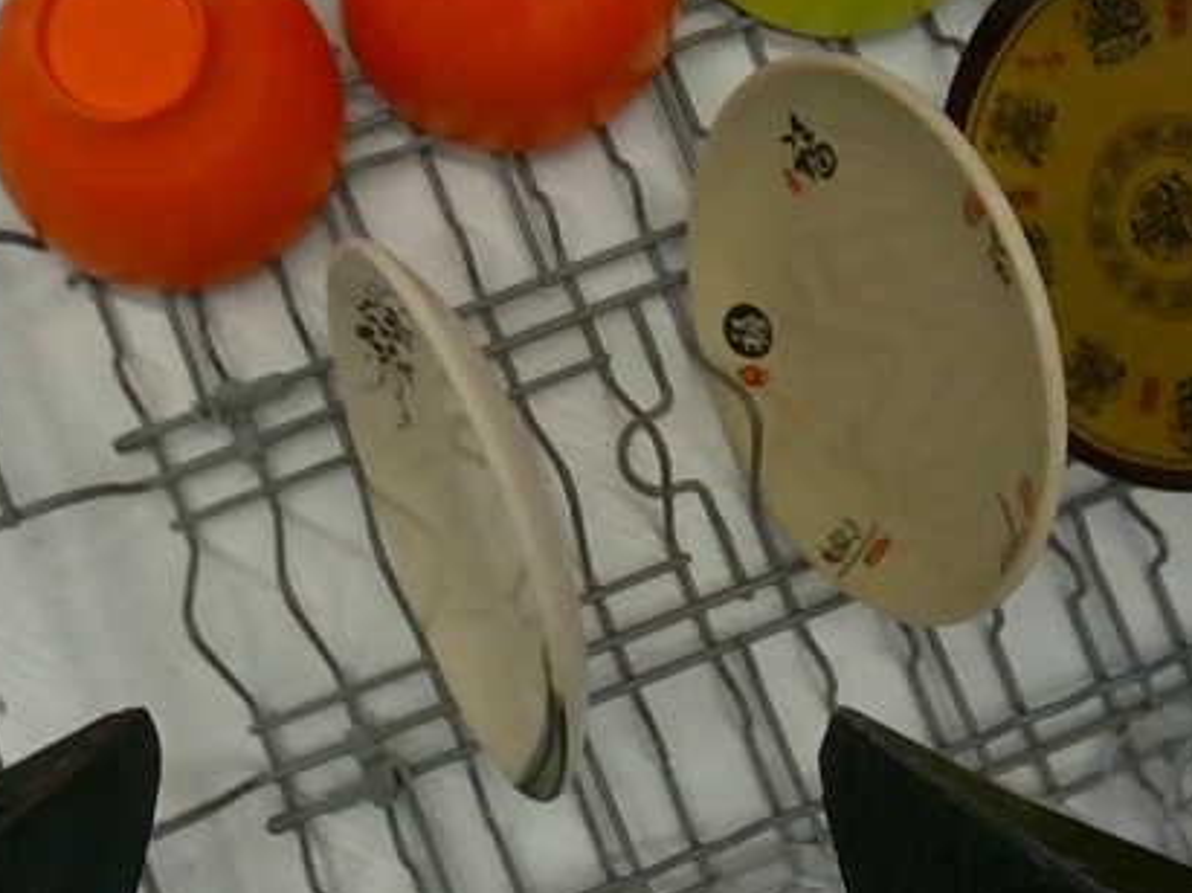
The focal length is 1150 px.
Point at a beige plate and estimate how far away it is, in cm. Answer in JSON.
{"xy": [868, 305], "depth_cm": 29.9}
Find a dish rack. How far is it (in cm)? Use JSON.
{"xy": [102, 479], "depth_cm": 36.9}
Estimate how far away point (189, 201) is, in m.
0.329
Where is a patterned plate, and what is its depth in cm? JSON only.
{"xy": [1173, 91], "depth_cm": 28.5}
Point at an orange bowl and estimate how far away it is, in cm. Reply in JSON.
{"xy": [160, 97], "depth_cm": 30.8}
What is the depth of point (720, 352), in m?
0.361
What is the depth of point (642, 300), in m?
0.370
